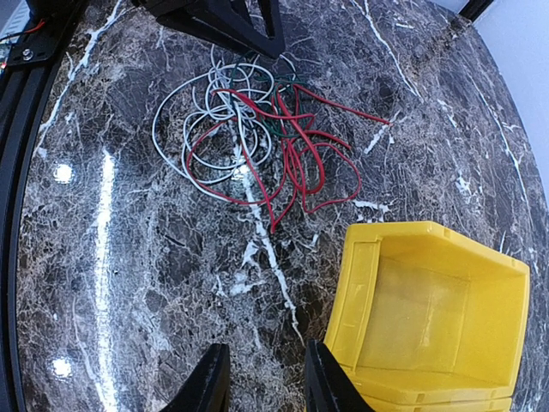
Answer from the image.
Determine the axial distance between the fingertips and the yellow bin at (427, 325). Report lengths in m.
0.103 metres

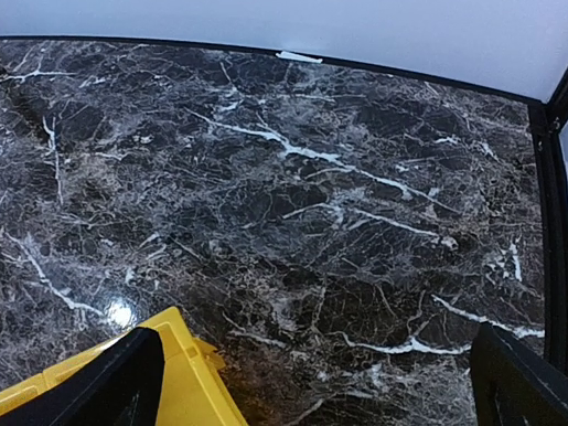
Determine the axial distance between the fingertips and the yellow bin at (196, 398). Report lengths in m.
0.052 metres

